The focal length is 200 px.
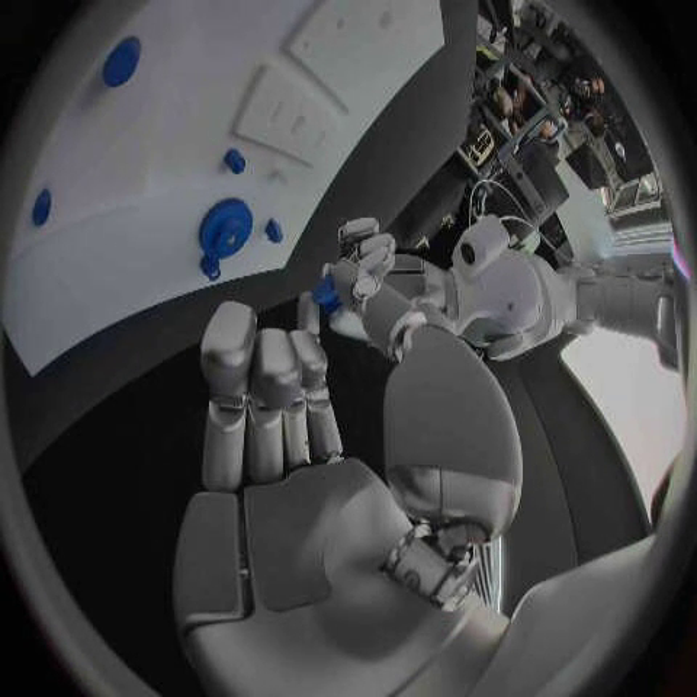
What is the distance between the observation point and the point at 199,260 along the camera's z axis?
6.94 inches

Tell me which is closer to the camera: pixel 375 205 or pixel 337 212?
pixel 337 212

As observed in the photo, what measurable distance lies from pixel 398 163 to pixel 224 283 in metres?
0.378

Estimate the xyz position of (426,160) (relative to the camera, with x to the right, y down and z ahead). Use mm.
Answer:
(215, -385, 386)

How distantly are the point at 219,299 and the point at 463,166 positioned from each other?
140.1 cm

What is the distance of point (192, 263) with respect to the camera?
0.556 ft

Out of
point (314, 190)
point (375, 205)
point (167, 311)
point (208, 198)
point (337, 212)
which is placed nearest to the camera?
point (208, 198)

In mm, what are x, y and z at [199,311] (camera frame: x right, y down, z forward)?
(-211, -43, 241)

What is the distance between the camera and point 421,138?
0.952ft

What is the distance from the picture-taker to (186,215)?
126mm

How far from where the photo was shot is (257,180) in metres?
0.161

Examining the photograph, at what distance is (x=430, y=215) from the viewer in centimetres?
123.8

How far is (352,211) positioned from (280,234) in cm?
20.7

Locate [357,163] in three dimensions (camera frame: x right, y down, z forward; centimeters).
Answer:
(2.4, -23.2, 25.4)

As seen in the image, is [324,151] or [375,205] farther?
[375,205]

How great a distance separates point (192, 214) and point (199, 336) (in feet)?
0.675

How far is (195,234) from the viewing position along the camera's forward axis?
14.8 cm

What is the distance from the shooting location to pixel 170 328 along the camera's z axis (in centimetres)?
20.9

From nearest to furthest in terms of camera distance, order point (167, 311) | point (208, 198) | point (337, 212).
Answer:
point (208, 198), point (167, 311), point (337, 212)

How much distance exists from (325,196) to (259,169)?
144mm

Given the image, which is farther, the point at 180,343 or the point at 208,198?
the point at 180,343

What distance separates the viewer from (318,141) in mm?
164

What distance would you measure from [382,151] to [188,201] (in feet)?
0.982
